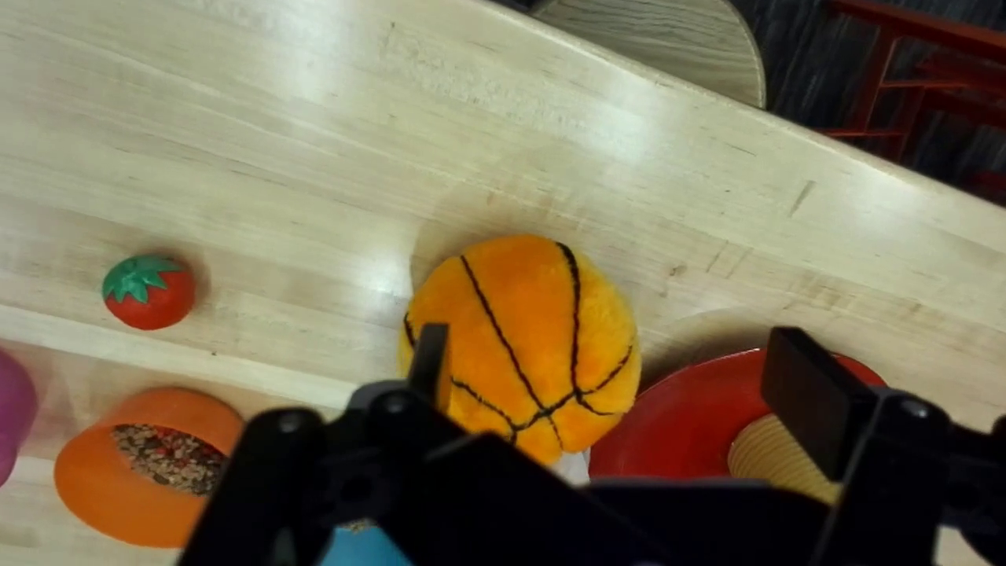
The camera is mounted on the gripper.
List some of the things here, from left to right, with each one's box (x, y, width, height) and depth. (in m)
- orange cup: [54, 388, 190, 160]; 0.401 m
- red plastic tomato: [102, 255, 94, 75]; 0.317 m
- orange plush basketball: [400, 235, 241, 229]; 0.291 m
- round wooden stool: [531, 0, 235, 108]; 0.610 m
- red plate: [589, 349, 297, 129]; 0.440 m
- tan ridged object: [728, 415, 112, 89]; 0.424 m
- red metal chair: [822, 0, 184, 161]; 1.314 m

